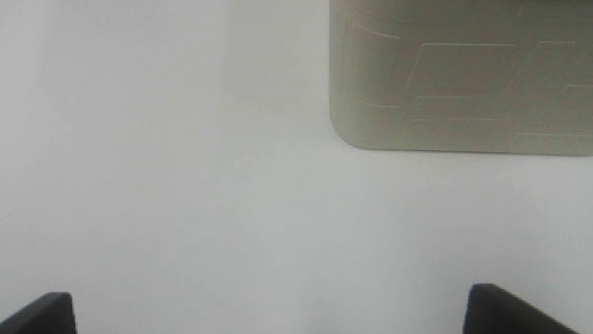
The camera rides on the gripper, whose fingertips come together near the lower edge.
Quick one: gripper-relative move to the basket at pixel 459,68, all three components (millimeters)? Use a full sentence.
To land the fingertips on the basket at pixel 459,68, translate the gripper 96 mm right, 40 mm up and 148 mm forward.
